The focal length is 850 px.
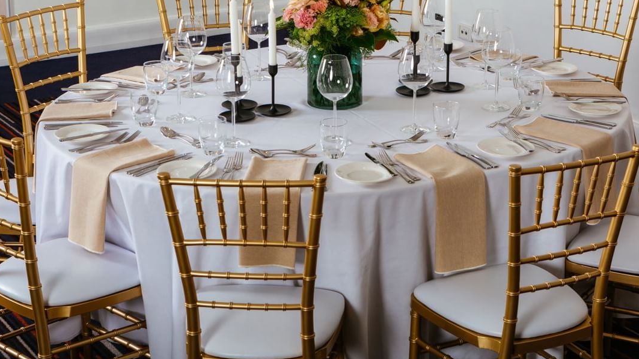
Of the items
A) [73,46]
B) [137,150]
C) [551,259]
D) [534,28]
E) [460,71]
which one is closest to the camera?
[551,259]

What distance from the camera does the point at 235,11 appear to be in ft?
8.62

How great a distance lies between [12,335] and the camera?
2.70 metres

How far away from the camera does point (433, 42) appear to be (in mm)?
3287

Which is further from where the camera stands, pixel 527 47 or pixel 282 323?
pixel 527 47

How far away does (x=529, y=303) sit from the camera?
2.26 m

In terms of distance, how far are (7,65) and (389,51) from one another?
3527 millimetres

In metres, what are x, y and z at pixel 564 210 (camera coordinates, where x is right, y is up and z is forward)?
(0.73, -0.09, 2.52)

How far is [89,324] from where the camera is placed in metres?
2.75

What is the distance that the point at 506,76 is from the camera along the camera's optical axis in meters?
3.19

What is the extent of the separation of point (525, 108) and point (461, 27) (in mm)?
2452

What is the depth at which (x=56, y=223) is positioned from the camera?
268cm

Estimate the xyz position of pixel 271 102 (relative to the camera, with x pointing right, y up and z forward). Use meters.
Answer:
(-0.17, 0.27, 2.95)

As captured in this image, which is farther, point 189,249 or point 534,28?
point 534,28

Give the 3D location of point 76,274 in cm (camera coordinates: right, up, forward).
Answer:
(-69, -27, 242)

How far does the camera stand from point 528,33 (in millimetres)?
4917

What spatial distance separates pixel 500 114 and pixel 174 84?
1.21 metres

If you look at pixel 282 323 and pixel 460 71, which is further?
pixel 460 71

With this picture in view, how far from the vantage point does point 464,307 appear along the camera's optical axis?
2.25 meters

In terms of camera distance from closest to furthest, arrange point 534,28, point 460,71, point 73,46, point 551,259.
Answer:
point 551,259
point 460,71
point 534,28
point 73,46

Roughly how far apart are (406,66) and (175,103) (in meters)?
0.82

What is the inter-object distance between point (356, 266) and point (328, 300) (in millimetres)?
118

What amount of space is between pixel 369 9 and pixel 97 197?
3.39 feet
